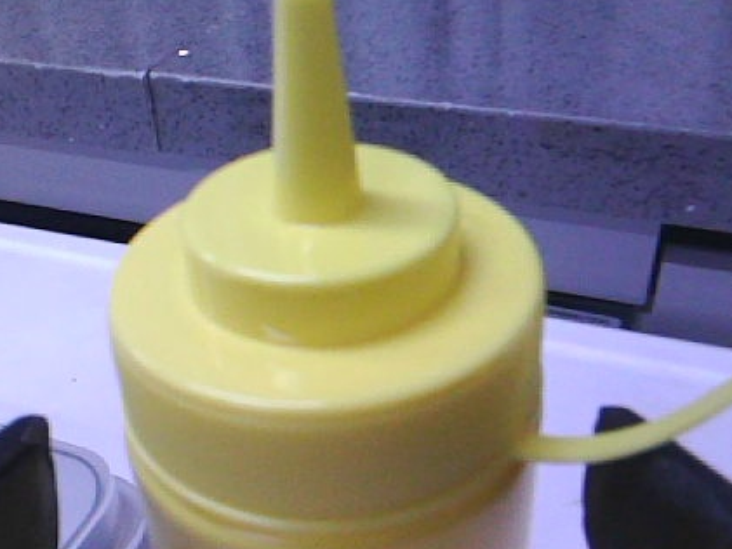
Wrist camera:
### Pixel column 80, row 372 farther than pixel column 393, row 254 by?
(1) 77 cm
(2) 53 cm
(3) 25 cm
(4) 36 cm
(3) 25 cm

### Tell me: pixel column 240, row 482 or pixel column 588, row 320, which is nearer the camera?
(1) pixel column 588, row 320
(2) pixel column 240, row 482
(2) pixel column 240, row 482

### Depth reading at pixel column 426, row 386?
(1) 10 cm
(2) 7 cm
(1) 10 cm

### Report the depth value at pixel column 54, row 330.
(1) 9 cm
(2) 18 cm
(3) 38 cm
(3) 38 cm

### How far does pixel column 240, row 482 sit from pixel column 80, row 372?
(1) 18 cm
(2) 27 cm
(2) 27 cm

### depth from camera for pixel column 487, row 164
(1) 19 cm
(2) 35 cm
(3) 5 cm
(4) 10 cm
(2) 35 cm

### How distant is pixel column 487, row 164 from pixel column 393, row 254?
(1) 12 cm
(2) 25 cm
(2) 25 cm

